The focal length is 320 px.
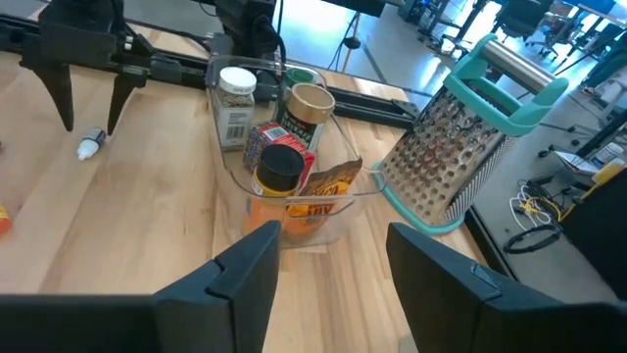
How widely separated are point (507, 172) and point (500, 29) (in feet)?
8.091

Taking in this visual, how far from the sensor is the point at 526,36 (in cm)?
393.4

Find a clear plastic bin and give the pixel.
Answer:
(293, 212)

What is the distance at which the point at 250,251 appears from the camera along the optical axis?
7.9cm

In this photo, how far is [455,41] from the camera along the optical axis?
424.9 centimetres

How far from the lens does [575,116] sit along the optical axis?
3918 mm

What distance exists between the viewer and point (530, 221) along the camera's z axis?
2.130 m

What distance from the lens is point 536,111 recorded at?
354 mm

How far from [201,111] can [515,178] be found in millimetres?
2681

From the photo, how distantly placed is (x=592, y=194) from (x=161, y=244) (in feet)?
8.235

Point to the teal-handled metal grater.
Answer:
(460,137)

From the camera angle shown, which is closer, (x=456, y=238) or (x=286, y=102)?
(x=286, y=102)

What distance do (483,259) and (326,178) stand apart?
31.2 centimetres

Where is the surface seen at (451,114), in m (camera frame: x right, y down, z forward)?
(0.181, -0.083, 0.410)

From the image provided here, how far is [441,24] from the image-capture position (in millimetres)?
4478

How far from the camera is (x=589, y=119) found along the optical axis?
12.276 feet

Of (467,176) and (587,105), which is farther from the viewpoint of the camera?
(587,105)

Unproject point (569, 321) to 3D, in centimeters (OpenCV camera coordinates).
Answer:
(3.4, 1.9, 4.1)

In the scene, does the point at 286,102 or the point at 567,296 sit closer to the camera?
the point at 286,102
